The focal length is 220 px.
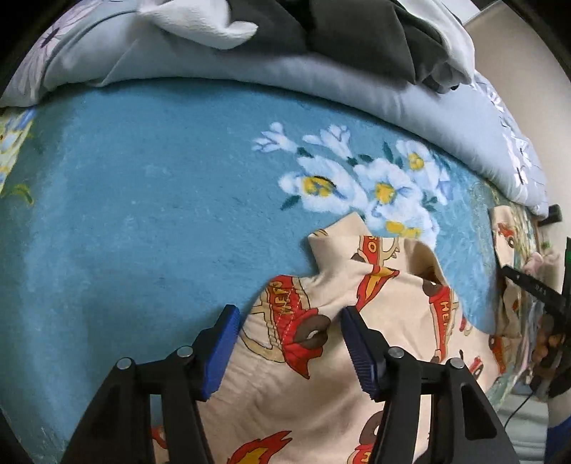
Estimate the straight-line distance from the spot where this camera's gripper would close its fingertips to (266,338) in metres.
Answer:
0.02

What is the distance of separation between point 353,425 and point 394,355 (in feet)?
0.25

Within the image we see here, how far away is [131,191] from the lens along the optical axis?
11.0 cm

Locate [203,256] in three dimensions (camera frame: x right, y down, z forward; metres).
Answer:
(-0.049, 0.003, 0.121)

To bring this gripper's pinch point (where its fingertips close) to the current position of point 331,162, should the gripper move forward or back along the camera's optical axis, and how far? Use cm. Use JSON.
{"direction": "forward", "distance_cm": 2.6}

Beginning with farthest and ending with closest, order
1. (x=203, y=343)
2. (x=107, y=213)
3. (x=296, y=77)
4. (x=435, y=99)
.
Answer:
(x=435, y=99) → (x=296, y=77) → (x=107, y=213) → (x=203, y=343)

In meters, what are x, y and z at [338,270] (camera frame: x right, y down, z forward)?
(0.029, 0.012, 0.127)

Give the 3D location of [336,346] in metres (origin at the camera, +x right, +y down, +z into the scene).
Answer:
(0.028, 0.055, 0.116)

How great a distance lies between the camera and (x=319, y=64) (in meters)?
0.12

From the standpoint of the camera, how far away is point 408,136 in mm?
194

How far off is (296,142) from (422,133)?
15.1 cm

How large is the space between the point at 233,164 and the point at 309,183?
5.4cm

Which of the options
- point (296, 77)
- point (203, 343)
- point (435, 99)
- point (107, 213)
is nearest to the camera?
point (203, 343)

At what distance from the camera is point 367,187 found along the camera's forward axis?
6.48 inches

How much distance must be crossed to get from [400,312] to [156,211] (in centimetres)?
16.9

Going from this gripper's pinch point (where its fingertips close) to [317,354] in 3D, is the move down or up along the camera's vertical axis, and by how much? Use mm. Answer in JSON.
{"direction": "down", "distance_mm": 25}

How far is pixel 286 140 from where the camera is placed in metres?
0.15

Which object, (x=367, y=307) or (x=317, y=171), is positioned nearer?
(x=367, y=307)

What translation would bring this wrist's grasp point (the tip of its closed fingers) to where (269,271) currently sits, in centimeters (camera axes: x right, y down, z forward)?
(-1.1, -2.2, 0.1)

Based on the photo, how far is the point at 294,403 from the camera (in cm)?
10.7

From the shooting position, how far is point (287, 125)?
0.15 metres

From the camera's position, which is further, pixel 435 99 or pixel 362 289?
pixel 435 99

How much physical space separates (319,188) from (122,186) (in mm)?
136

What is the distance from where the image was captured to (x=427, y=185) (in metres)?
0.19

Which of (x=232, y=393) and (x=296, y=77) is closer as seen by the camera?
(x=232, y=393)

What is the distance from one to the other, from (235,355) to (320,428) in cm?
7.1

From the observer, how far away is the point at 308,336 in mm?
117
